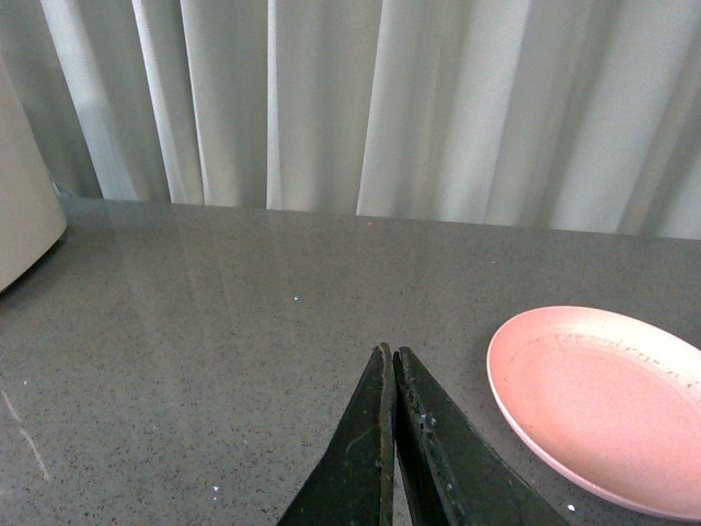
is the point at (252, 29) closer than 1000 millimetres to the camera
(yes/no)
Yes.
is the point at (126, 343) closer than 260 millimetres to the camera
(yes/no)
No.
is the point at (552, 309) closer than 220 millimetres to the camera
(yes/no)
No.
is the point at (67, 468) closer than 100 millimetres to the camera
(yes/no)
No.
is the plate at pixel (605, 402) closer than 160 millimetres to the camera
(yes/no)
No.
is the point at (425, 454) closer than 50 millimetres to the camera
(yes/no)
No.
